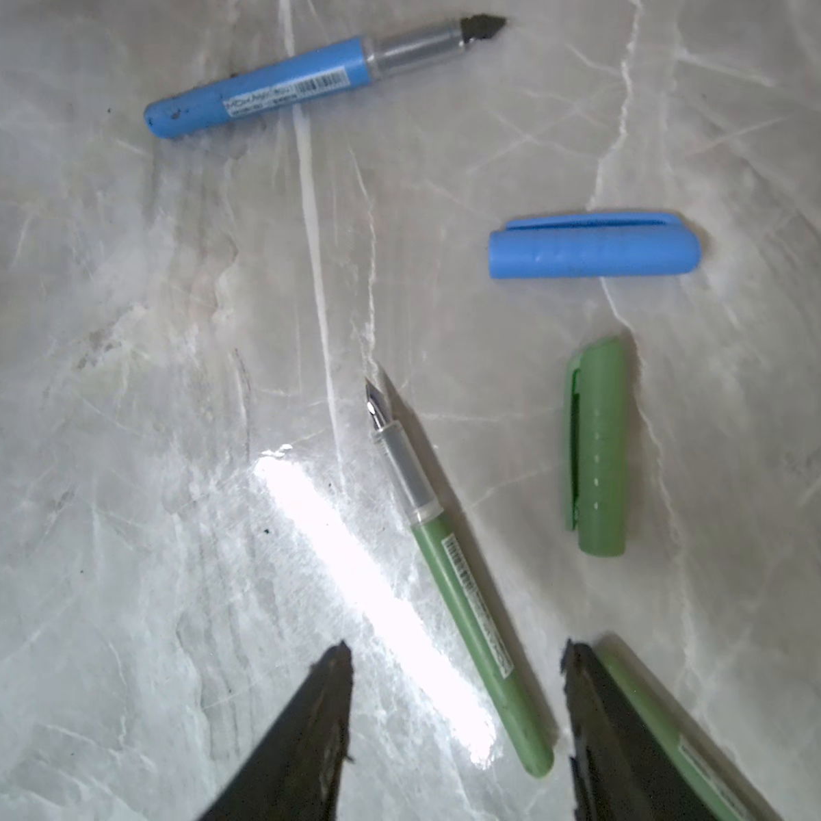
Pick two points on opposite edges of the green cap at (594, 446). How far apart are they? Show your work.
Real span ≈ 1.7 cm
Endpoints: (566, 446), (626, 446)
Span in pixels = 626 − 566 = 60 px
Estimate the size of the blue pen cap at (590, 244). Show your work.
Real span ≈ 5.8 cm
Endpoints: (489, 247), (699, 242)
Span in pixels = √((699 − 489)² + (247 − 242)²) = 210 px
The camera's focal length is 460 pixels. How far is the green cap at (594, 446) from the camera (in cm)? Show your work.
Depth = focal length × real span ÷ span in pixels = 460 × 1.7 ÷ 60 = 13.0 cm
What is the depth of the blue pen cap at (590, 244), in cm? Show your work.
Depth = focal length × real span ÷ span in pixels = 460 × 5.8 ÷ 210 = 12.7 cm
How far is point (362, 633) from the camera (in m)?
0.156
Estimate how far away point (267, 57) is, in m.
0.157
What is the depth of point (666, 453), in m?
0.138
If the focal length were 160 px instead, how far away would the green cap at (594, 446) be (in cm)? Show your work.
Depth = focal length × real span ÷ span in pixels = 160 × 1.7 ÷ 60 = 4.5 cm
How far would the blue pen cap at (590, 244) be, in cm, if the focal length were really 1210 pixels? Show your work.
Depth = focal length × real span ÷ span in pixels = 1210 × 5.8 ÷ 210 = 33.4 cm
